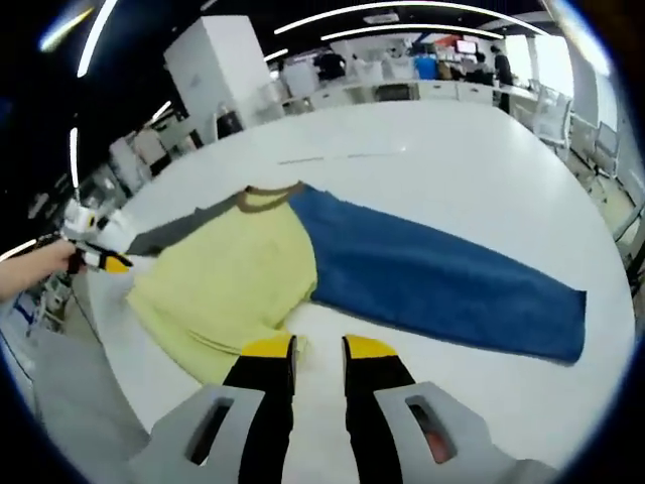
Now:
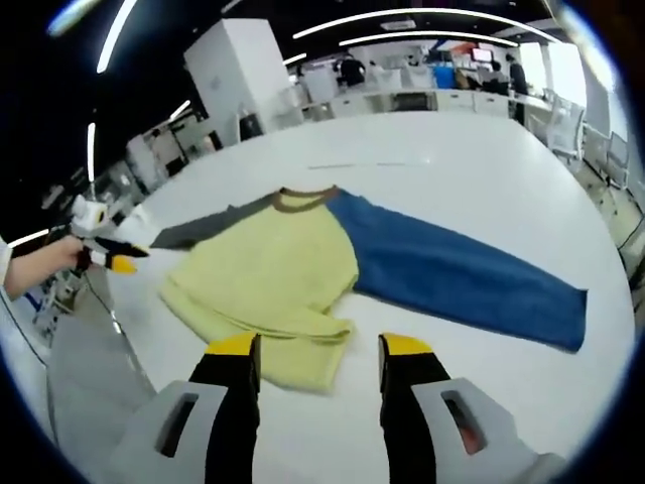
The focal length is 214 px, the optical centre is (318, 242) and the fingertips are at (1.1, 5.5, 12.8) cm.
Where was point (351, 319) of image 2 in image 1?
[306, 334]
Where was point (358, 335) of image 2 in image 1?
[313, 351]
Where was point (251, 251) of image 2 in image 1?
[212, 256]
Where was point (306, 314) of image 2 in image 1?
[258, 327]
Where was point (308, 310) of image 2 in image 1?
[261, 323]
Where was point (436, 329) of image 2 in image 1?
[406, 343]
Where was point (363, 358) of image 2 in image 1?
[319, 375]
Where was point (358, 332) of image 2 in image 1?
[313, 347]
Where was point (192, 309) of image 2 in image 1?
[158, 321]
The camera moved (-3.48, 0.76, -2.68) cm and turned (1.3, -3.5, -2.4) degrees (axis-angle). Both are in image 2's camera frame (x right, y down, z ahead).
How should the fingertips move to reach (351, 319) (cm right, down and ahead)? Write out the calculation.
In image 1: (306, 334)
Lens distortion: too large to triangulate
Estimated depth ≈ 20.6 cm
Right of the camera ≈ 3.4 cm
Down from the camera ≈ 7.8 cm
From the fingertips = (right, down, depth) - fingertips = (3.4, 7.8, 20.6) - (1.1, 5.5, 12.8) = (2.3, 2.3, 7.8) cm
Is that point where the fingertips would close? no
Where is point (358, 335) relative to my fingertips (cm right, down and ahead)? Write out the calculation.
In image 1: (313, 351)
Lens distortion: too large to triangulate
Estimated depth ≈ 19.1 cm
Right of the camera ≈ 3.8 cm
Down from the camera ≈ 9.0 cm
From the fingertips = (right, down, depth) - fingertips = (3.8, 9.0, 19.1) - (1.1, 5.5, 12.8) = (2.7, 3.5, 6.3) cm
Is that point where the fingertips would close? no
